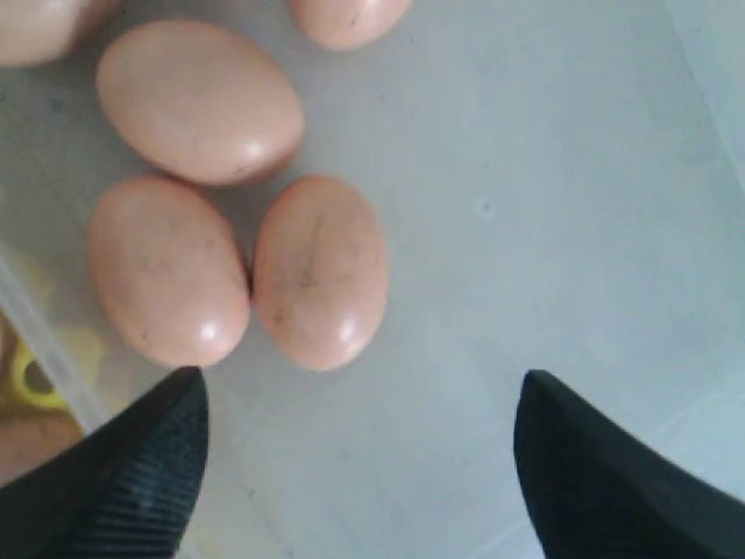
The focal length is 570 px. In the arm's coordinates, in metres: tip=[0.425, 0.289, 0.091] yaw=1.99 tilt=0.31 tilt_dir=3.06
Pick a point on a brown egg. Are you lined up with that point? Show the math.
Brown egg: at (192, 93)
Spot straight below the gripper: (343, 356)
Gap right in the image ≈ -0.041 m
Gap up in the image ≈ 0.071 m
Image right, in the arm's axes = (cos(yaw), sin(yaw)) = (cos(1.99), sin(1.99)) = (-0.407, 0.913)
Image up, in the arm's axes = (-sin(yaw), cos(yaw)) = (-0.913, -0.407)
Move = gap right * image right + gap up * image up = -0.041 * (-0.407, 0.913) + 0.071 * (-0.913, -0.407) = (-0.048, -0.066) m
Target = tip + move = (0.425, 0.289) + (-0.048, -0.066) = (0.377, 0.223) m
Distance to move = sqrt((-0.048)^2 + (-0.066)^2) = 0.082 m
Lined up (within 0.02 m)? 0.082 >= 0.02, so no
